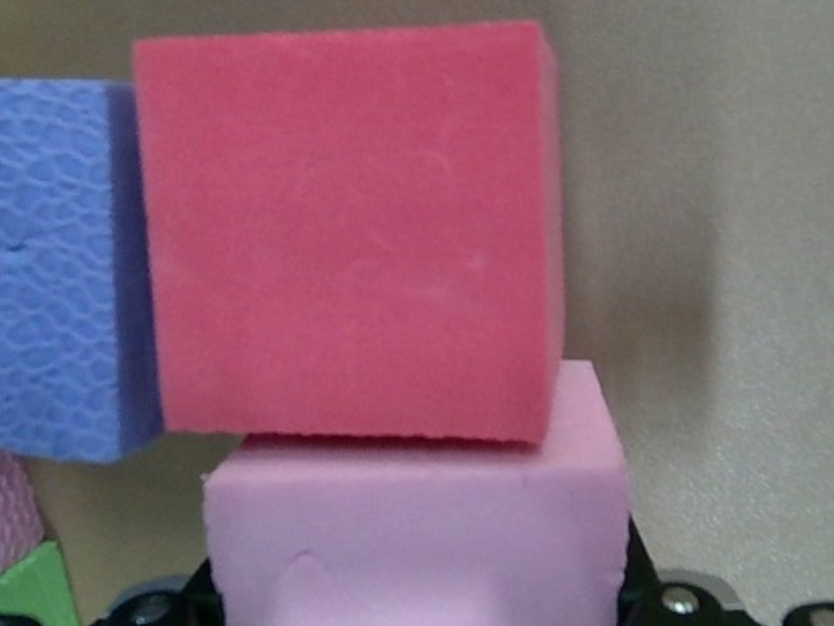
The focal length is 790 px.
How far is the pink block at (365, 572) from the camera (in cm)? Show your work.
Real span ≈ 6.1 cm
Edge pixels: (223, 596), (627, 529)
Span in the image = √((627 - 223)² + (596 - 529)²) = 410 px
Distance = focal length × real span / span in the image = 790 × 6.1 / 410 = 11.8 cm
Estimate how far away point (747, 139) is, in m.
0.16
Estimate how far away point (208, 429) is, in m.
0.11
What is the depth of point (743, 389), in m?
0.17
